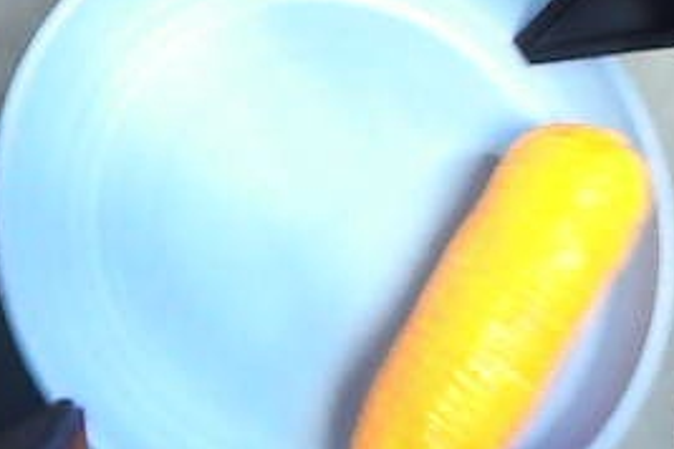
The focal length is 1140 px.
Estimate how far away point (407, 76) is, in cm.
44.0
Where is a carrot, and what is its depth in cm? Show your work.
Pixel: (528, 263)
Endpoints: (423, 296), (553, 373)
Size in pixels = sqrt((553 - 423)^2 + (373 - 296)^2) = 151 px
True size ≈ 4.7 cm
Distance from the camera = focal length * true size / size in pixels = 1140 * 4.7 / 151 = 35.5 cm
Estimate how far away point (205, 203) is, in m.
0.403
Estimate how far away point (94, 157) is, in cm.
40.8
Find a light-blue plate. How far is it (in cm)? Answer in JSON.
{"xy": [271, 99], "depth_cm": 42.9}
